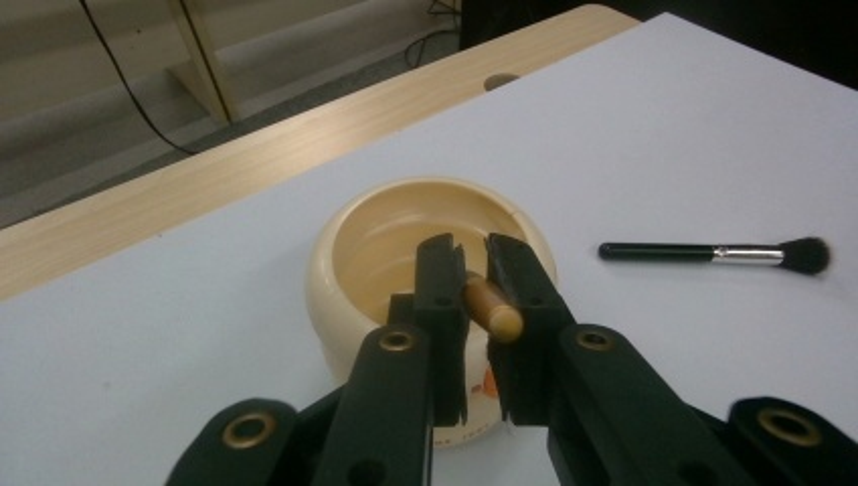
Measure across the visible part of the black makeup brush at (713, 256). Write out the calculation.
Real span ~ 14.4 cm
Opposite edges: (599, 256), (828, 256)
Span in the image = 828 - 599 = 229 px
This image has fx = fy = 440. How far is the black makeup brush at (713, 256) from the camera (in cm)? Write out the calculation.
Distance from the camera = focal length * real span / span in the image = 440 * 14.4 / 229 = 27.7 cm
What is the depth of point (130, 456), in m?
0.213
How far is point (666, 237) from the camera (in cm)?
31.0
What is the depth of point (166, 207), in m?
0.346
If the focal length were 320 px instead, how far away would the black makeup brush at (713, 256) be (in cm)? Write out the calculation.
Distance from the camera = focal length * real span / span in the image = 320 * 14.4 / 229 = 20.1 cm
